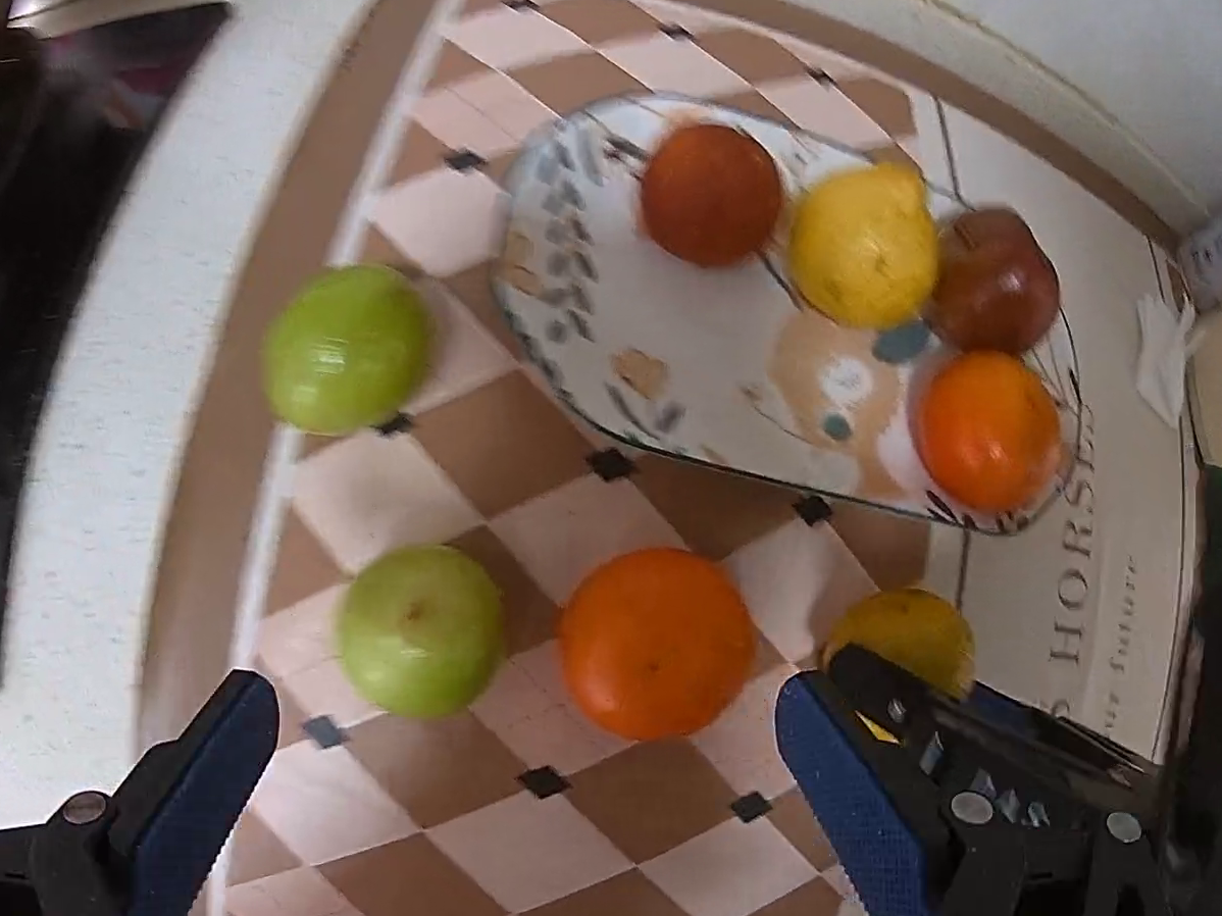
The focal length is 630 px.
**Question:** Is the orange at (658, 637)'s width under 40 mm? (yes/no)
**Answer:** No

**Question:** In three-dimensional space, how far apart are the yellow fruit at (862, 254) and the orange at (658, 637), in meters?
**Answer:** 0.145 m

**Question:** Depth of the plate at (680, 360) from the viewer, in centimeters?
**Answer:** 22.6 cm

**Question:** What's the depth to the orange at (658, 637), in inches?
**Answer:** 6.9 in

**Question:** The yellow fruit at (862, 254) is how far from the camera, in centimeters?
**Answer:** 18.0 cm

